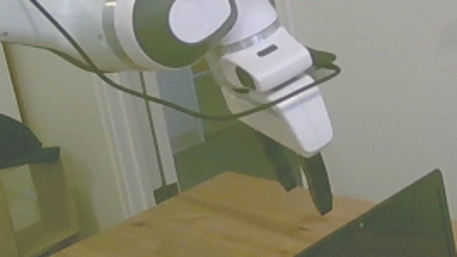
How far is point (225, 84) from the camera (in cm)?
70.9
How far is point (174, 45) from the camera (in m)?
0.594
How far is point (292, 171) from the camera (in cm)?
83.2
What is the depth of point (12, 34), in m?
0.602
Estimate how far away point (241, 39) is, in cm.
67.6
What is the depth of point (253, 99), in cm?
74.5
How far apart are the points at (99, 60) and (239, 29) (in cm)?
13.8
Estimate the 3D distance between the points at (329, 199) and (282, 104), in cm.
16.0
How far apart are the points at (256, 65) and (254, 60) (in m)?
0.009
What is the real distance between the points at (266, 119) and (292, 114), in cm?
7.9
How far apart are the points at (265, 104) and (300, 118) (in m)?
0.070
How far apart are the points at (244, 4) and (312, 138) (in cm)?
15.1
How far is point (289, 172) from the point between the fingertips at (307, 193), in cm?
4.3
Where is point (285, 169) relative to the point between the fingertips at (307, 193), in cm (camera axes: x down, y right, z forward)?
-2.6, -2.8, 2.5
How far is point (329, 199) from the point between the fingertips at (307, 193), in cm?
4.8
